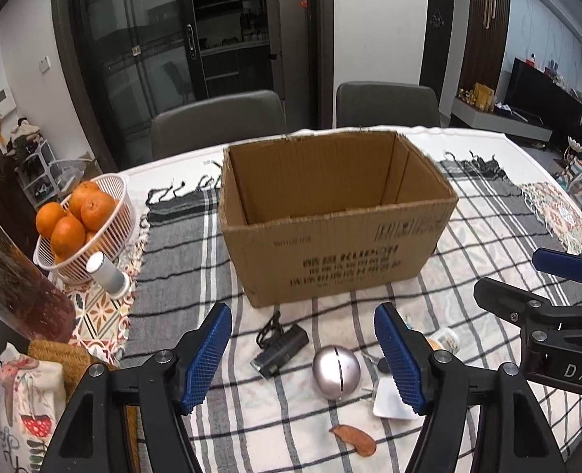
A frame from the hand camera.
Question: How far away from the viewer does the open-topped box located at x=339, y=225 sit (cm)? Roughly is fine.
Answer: ~21cm

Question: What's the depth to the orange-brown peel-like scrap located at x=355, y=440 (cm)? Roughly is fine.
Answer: ~19cm

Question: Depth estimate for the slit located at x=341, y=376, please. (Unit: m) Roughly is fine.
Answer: ~0.23m

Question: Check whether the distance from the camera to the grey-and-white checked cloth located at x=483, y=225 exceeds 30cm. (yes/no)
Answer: yes

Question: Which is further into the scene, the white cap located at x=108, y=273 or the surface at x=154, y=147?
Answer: the surface at x=154, y=147

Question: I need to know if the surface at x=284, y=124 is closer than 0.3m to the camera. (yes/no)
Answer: no

